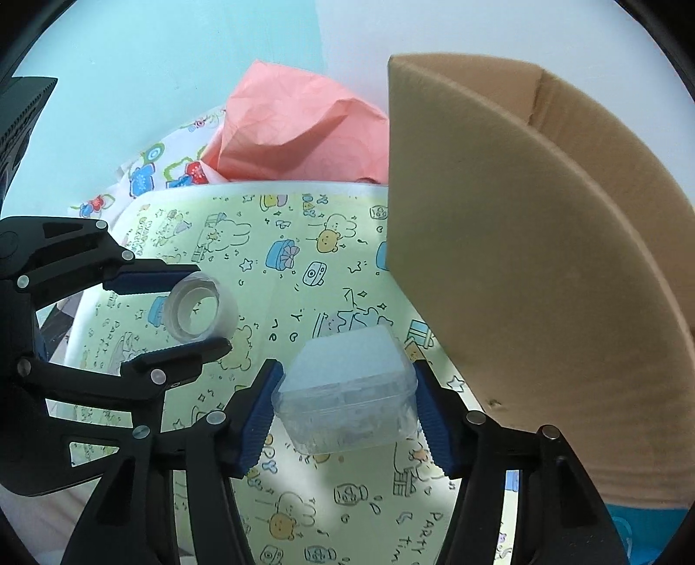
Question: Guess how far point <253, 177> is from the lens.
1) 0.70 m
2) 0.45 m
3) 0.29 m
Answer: 3) 0.29 m

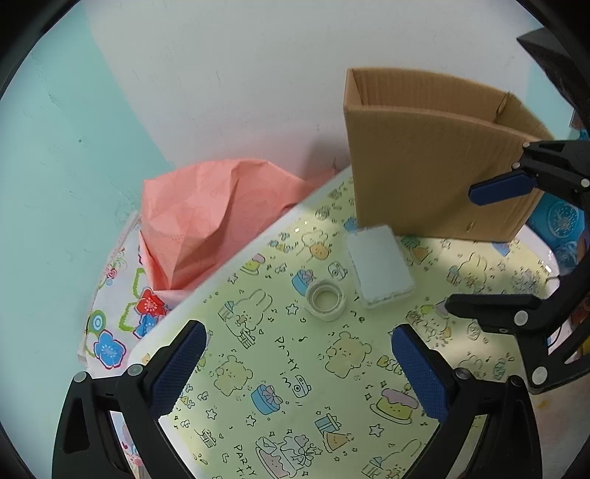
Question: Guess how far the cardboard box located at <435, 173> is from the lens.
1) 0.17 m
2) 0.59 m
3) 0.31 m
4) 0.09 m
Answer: 1) 0.17 m

